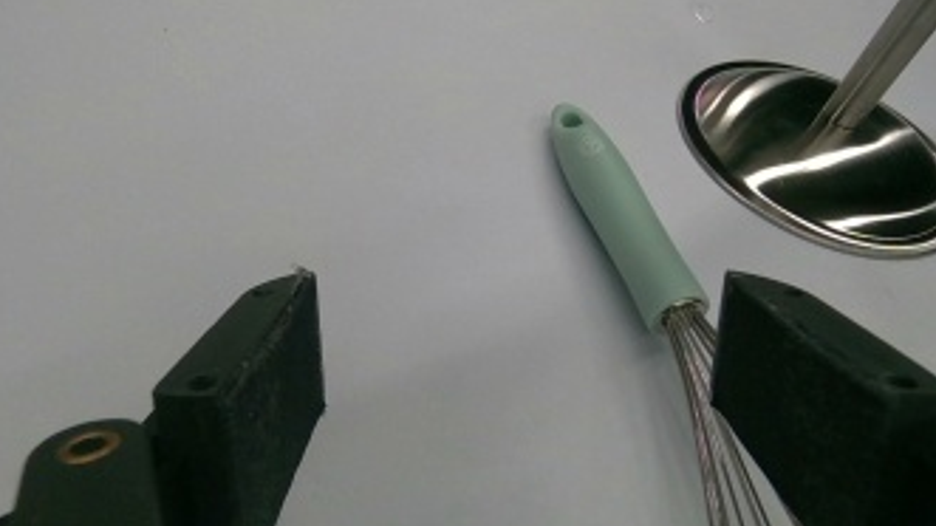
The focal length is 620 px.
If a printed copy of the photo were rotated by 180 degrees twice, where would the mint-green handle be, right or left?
right
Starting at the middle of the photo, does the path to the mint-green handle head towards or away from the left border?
away from
